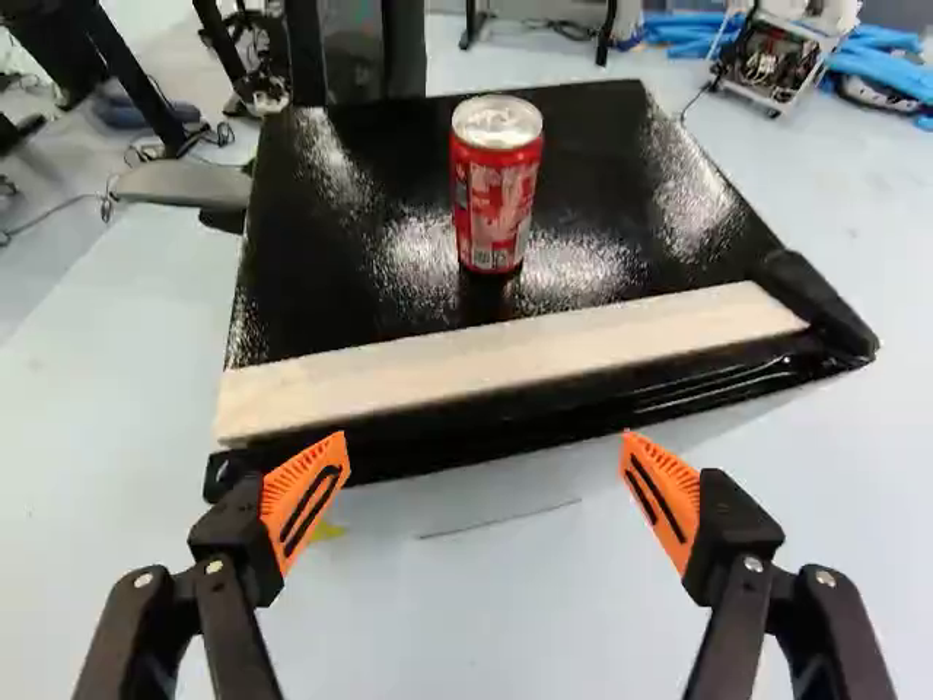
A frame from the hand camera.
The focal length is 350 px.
[request] To grasp the red drink can, what opening width is needed, in metres? A rough figure will do.
[reply] 0.06 metres
[request] In this picture, how far from the camera is the red drink can, in metres? A rough figure will do.
[reply] 0.22 metres
[request] Distance of the pale strip from the lens, in metres? A rough figure will do.
[reply] 0.25 metres
